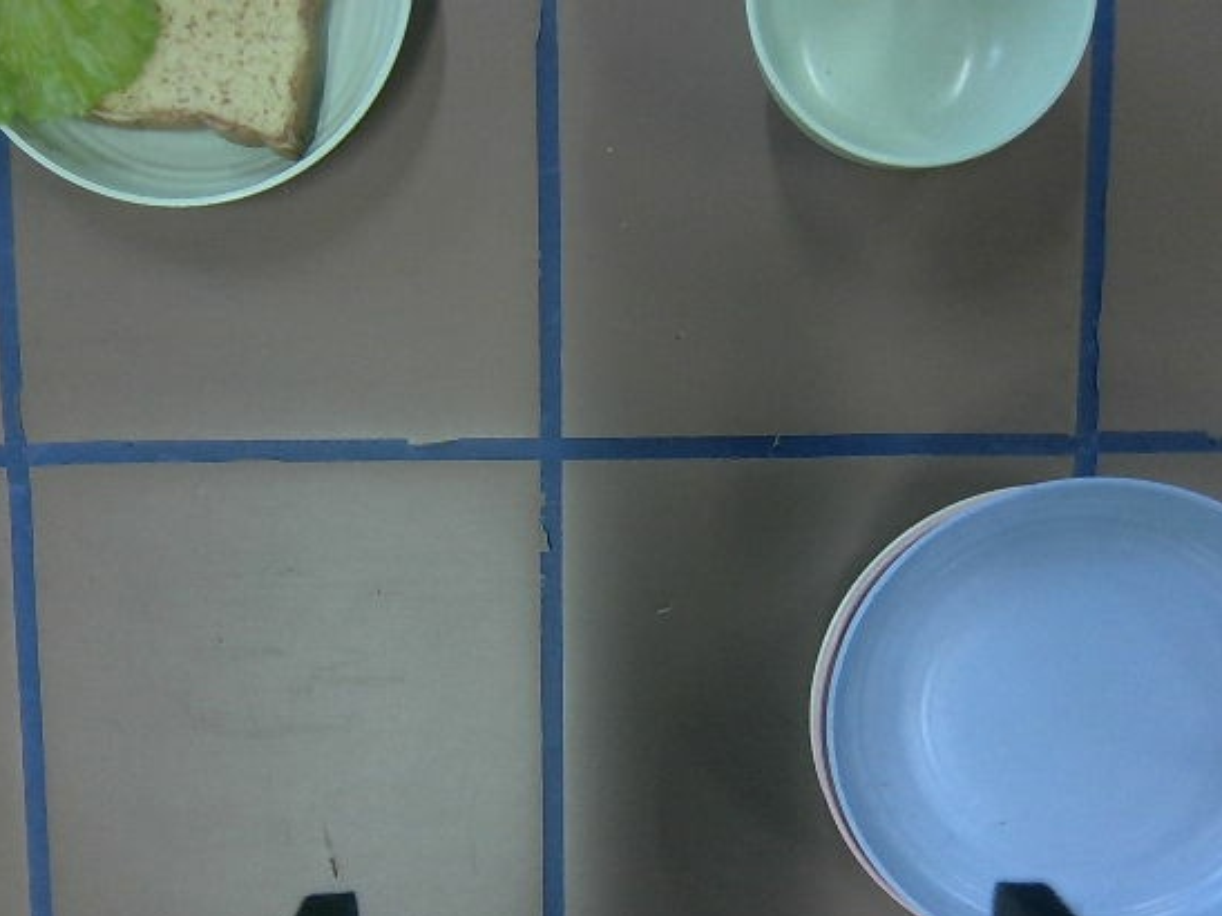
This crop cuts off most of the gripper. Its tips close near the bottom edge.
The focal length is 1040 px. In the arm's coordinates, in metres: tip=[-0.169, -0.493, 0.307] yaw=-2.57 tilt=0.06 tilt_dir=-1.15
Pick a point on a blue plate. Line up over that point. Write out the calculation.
Blue plate: pixel (1062, 709)
Spot straight below the gripper: (615, 631)
Offset right in the image ≈ 0.204 m
Offset up in the image ≈ -0.041 m
Image right, in the arm's axes = (cos(yaw), sin(yaw)) = (cos(-2.57), sin(-2.57)) = (-0.841, -0.541)
Image up, in the arm's axes = (-sin(yaw), cos(yaw)) = (0.541, -0.841)
Move = offset right × image right + offset up × image up = 0.204 × (-0.841, -0.541) + (-0.041) × (0.541, -0.841) = (-0.194, -0.076) m
Goal = tip + move = (-0.169, -0.493) + (-0.194, -0.076) = (-0.363, -0.569) m
Length of the move = √((-0.194)² + (-0.076)²) = 0.208 m
Lined up already (within 0.02 m)? 0.208 ≥ 0.02, so no
